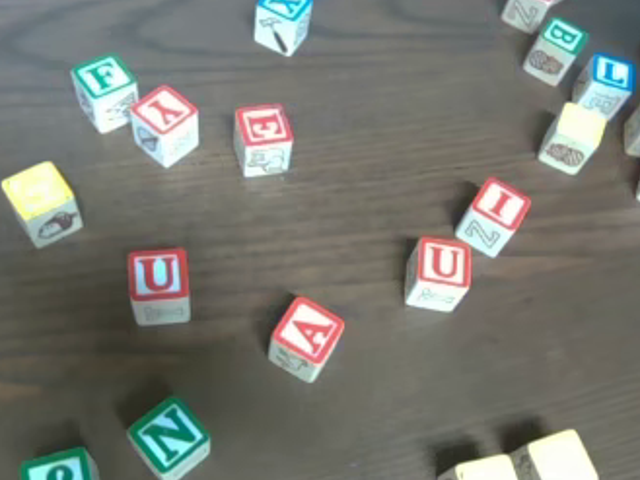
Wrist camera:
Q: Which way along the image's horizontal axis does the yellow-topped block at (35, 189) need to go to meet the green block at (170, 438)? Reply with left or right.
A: right
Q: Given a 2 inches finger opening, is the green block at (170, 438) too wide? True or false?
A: false
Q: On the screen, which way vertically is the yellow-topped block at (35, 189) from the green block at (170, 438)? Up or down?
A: up
